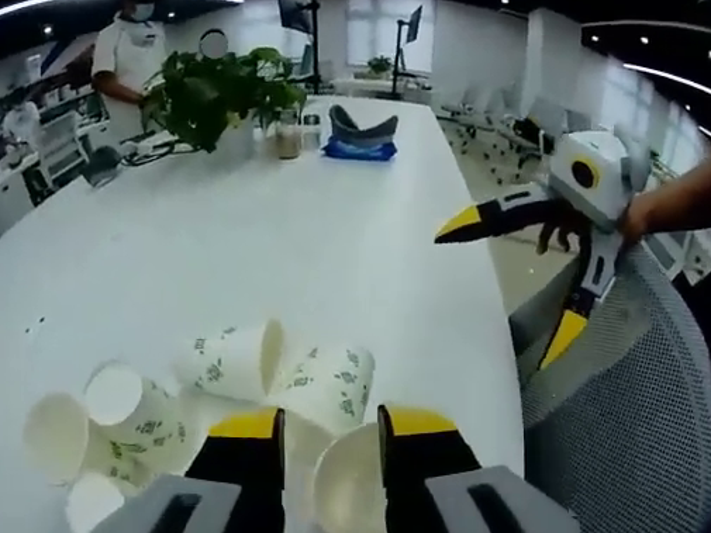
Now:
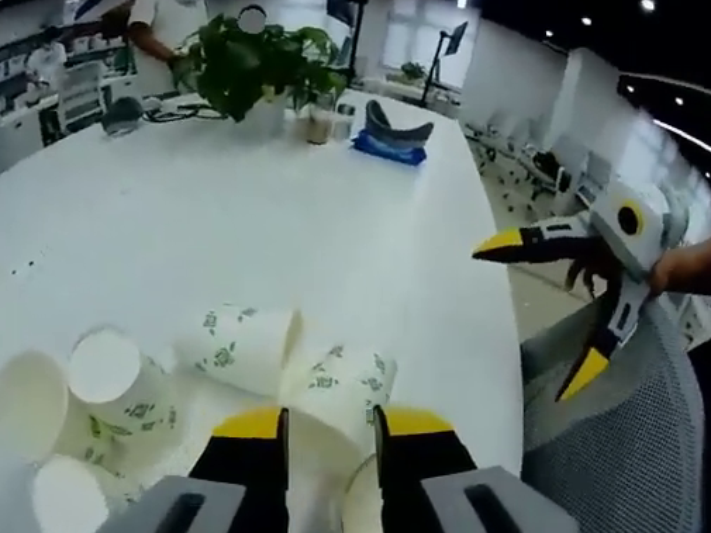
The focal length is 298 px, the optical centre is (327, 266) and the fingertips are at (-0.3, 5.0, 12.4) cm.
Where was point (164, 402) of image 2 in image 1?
[170, 419]
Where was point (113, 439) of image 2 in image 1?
[133, 458]
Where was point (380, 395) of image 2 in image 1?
[357, 387]
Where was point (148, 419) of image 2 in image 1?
[158, 435]
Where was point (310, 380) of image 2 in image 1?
[289, 381]
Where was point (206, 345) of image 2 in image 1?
[198, 364]
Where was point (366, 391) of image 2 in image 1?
[340, 384]
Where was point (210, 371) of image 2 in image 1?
[206, 387]
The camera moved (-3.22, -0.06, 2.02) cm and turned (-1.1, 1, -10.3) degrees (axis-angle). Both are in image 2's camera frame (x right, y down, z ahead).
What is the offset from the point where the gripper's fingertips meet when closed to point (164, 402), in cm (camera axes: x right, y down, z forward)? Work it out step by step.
Match in image 1: (170, 419)
Lens distortion: too large to triangulate
Estimated depth ≈ 15.0 cm
Right of the camera ≈ -10.1 cm
Down from the camera ≈ 8.4 cm
From the fingertips = (right, down, depth) - fingertips = (-10.1, 8.4, 15.0) - (-0.3, 5.0, 12.4) = (-9.8, 3.4, 2.6) cm
Between the fingers? no
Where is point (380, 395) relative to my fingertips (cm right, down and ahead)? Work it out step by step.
Match in image 1: (357, 387)
Lens distortion: too large to triangulate
Estimated depth ≈ 17.4 cm
Right of the camera ≈ 3.4 cm
Down from the camera ≈ 8.2 cm
From the fingertips = (right, down, depth) - fingertips = (3.4, 8.2, 17.4) - (-0.3, 5.0, 12.4) = (3.7, 3.2, 5.0) cm
Between the fingers? no
